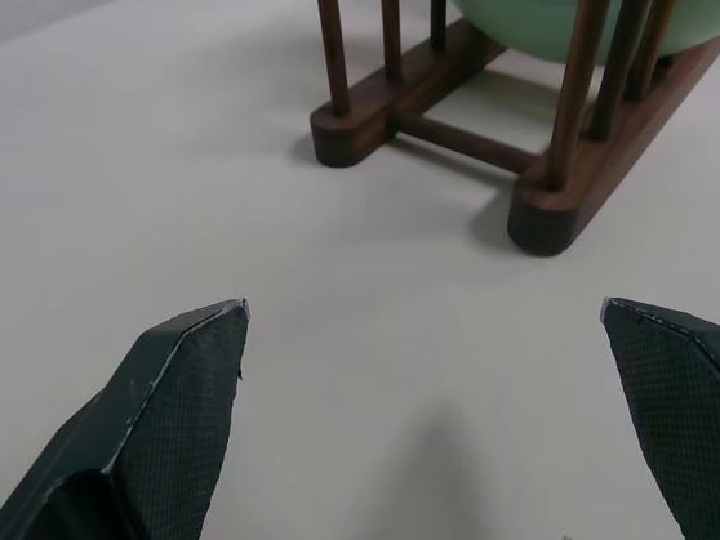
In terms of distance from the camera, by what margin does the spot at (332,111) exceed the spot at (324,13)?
About 2.9 centimeters further away.
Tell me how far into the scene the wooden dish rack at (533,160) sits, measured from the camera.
I'd estimate 18.9 centimeters.
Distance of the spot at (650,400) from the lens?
Estimated at 8.4 centimeters.
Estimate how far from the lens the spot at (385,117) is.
Its depth is about 22.5 centimeters.
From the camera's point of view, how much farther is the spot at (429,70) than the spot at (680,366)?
The spot at (429,70) is farther by 16.7 centimeters.
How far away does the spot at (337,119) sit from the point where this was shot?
Maybe 21.5 centimeters.
